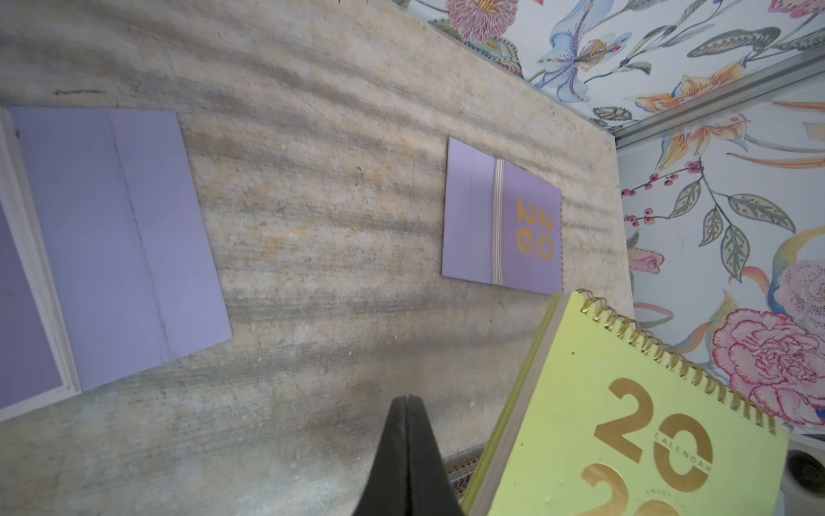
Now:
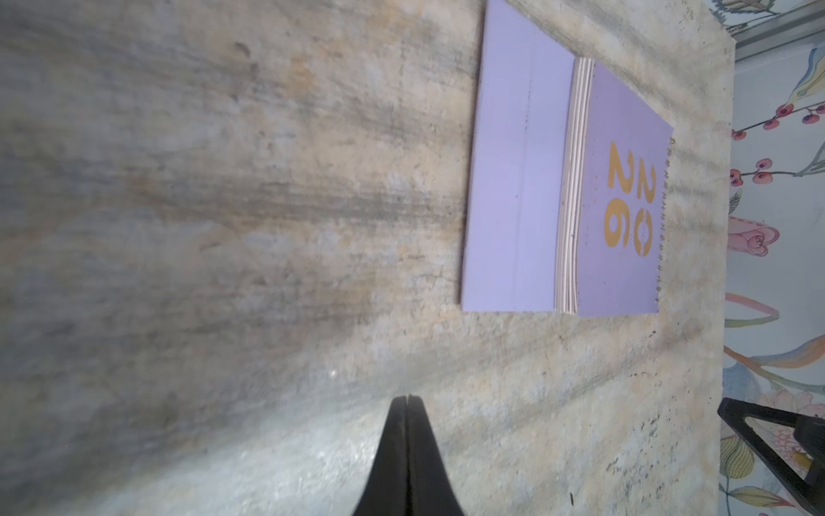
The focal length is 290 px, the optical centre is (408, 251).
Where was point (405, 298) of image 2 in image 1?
[416, 267]
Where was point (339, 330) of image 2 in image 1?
[390, 276]
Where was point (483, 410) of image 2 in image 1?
[456, 331]
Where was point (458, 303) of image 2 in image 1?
[440, 273]
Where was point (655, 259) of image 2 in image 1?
[558, 264]
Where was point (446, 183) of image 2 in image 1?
[433, 218]
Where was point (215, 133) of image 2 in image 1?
[350, 197]
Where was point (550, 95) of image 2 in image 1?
[483, 177]
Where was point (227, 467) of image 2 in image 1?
[350, 322]
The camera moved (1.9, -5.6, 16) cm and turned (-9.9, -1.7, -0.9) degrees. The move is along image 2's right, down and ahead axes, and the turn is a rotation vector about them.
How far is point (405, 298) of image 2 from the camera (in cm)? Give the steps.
Match in image 1: (416, 267)
Lens distortion: small
Without the rotation = (416, 267) rotated by (9.9, 1.7, 0.9) degrees = (425, 217)
Shift in y = 217 - 298 = -81 px
Pixels from centre = 217 - 251 = -34 px
Depth = (focal length * move down - pixels from centre * move ahead) / shift = (290 * (-5.6) - (-34) * 16) / (-81) = (-1624 - (-544)) / (-81) = -1080 / (-81) = 13.3 cm
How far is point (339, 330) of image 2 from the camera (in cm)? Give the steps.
Match in image 1: (390, 276)
Lens distortion: small
Without the rotation = (390, 276) rotated by (9.9, 1.7, 0.9) degrees = (399, 226)
Shift in y = 226 - 330 = -104 px
Pixels from centre = 226 - 251 = -25 px
Depth = (focal length * move down - pixels from centre * move ahead) / shift = (290 * (-5.6) - (-25) * 16) / (-104) = (-1624 - (-400)) / (-104) = -1224 / (-104) = 11.8 cm
